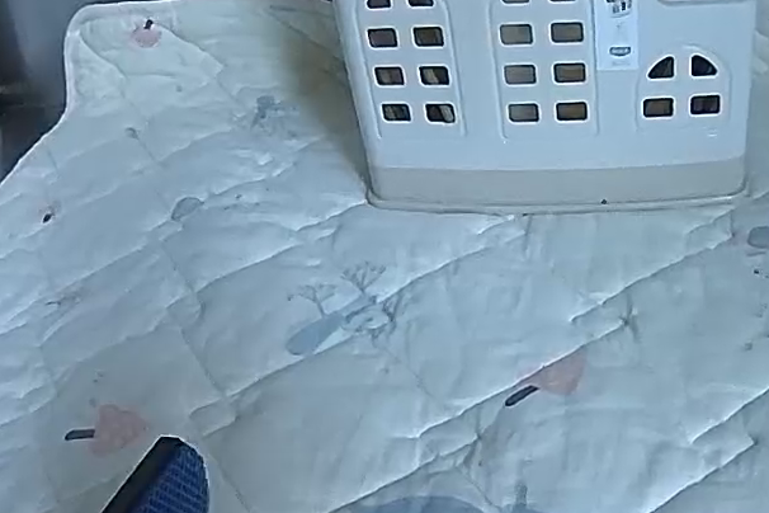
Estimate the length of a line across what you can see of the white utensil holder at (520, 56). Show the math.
Physical span ≈ 18.9 cm
Edge pixels: (344, 54), (751, 45)
Span in the image = sqrt((751 - 344)^2 + (54 - 45)^2) = 407 px
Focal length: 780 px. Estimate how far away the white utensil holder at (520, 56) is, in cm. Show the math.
Depth = focal length * physical span / span in the image = 780 * 18.9 / 407 = 36.2 cm
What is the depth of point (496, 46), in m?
0.341
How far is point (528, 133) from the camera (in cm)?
36.4
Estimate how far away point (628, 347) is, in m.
0.302
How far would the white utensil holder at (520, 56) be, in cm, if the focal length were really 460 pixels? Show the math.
Depth = focal length * physical span / span in the image = 460 * 18.9 / 407 = 21.4 cm
